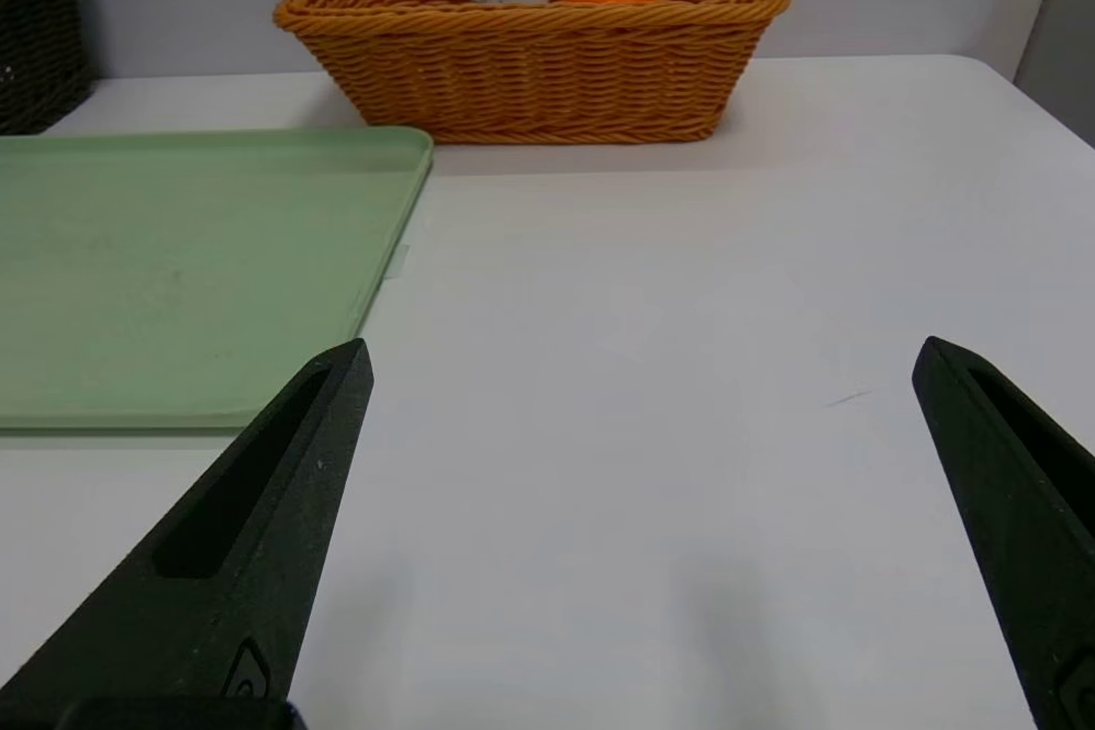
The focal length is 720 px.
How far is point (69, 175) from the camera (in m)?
0.44
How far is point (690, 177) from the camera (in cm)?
41.2
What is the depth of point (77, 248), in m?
0.37
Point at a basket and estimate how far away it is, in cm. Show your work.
Position in the image: (516, 73)
Endpoints: (324, 68), (744, 68)
Apparent span = 744 − 324 = 420 px
Physical span ≈ 24.5 cm
Distance = focal length × physical span / apparent span = 720 × 24.5 / 420 = 42.0 cm
